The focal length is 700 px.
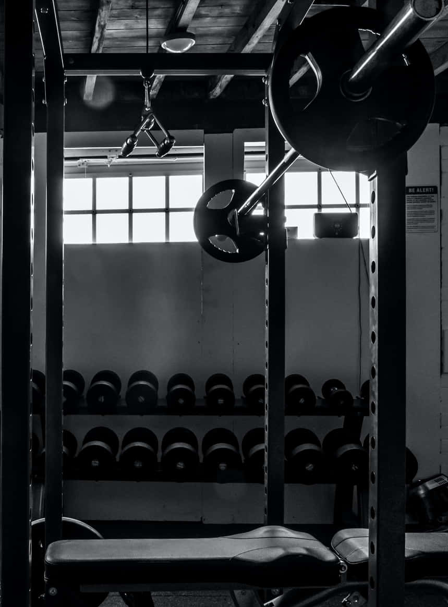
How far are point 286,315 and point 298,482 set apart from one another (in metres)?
1.21

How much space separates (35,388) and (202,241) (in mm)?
1425

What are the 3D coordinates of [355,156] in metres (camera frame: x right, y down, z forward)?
(0.25, -0.28, 1.39)

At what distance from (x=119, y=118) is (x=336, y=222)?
1.52m

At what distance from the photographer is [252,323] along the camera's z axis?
4.43 meters

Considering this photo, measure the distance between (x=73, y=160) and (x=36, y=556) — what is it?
114 inches

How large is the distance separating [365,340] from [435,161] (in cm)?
120

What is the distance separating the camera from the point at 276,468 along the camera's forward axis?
2.31 metres

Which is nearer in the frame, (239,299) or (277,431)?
(277,431)

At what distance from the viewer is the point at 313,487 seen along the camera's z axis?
435 cm

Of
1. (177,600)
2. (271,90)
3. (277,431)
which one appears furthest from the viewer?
(177,600)

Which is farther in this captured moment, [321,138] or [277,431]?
[277,431]

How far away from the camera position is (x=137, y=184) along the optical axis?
482cm

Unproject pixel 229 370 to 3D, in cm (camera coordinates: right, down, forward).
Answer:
(3, 43, 444)

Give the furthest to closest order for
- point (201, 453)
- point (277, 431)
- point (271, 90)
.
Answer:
point (201, 453) → point (277, 431) → point (271, 90)

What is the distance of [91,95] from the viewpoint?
438 centimetres

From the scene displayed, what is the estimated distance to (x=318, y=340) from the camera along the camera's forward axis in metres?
4.46

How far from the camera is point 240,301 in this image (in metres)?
4.44

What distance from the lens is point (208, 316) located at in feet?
14.6

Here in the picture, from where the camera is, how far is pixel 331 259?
446cm

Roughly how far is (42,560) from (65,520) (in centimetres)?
15

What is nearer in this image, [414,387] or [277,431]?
[277,431]

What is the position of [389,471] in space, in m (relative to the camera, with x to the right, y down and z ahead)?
(0.33, 0.33, 1.40)
